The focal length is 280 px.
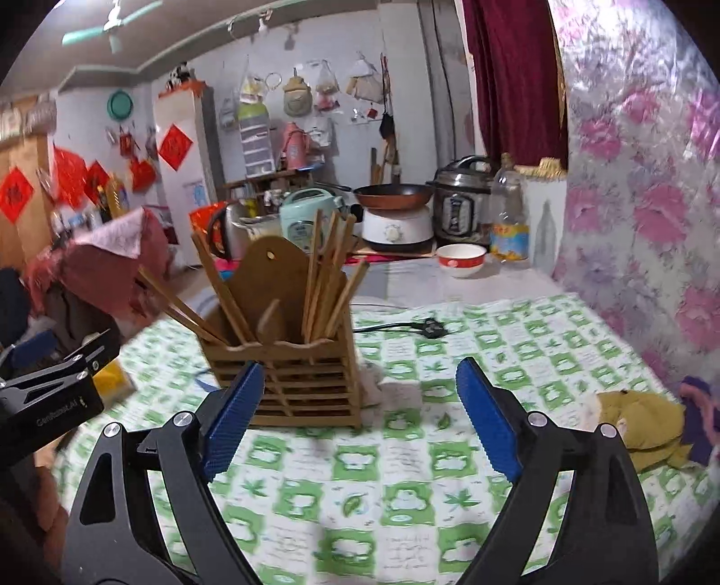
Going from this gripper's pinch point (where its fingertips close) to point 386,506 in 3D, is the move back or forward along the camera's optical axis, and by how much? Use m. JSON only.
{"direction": "forward", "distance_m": 0.047}

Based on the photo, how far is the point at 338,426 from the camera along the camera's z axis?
270 mm

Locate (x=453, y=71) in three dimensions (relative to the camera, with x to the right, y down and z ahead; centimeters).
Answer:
(75.3, -176.2, 164.8)

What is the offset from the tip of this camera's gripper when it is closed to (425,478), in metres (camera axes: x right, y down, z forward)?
(0.056, 0.131, 0.067)

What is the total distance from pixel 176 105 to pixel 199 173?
71.6cm

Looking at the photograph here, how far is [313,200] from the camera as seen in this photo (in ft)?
2.685

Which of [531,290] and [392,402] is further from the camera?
[531,290]

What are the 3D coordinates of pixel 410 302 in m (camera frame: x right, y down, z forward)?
(0.100, 0.028, 0.550)

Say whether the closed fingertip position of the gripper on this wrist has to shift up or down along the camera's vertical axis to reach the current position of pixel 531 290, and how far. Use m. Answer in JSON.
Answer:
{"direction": "up", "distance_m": 0.031}

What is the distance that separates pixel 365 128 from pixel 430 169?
2.135 ft

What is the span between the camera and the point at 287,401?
0.254 meters

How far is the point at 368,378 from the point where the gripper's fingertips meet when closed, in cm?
21.0

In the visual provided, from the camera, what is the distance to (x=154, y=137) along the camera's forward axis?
1.898 m

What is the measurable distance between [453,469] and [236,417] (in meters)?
0.209

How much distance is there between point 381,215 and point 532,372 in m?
0.612

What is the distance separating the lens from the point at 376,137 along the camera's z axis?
6.835 feet

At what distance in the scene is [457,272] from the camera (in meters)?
0.608

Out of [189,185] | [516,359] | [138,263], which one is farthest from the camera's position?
[189,185]

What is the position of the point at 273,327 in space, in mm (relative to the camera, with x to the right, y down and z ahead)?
(-79, 36, 241)

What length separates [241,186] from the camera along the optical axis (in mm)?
2016

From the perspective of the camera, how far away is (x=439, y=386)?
0.306 meters

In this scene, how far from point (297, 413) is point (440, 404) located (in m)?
0.155

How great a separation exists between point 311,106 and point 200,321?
2.345 meters

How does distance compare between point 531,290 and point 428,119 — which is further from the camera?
point 428,119

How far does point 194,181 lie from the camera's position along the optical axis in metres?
1.973

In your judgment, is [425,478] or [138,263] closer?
[425,478]

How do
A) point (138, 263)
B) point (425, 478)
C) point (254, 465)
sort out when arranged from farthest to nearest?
1. point (138, 263)
2. point (254, 465)
3. point (425, 478)
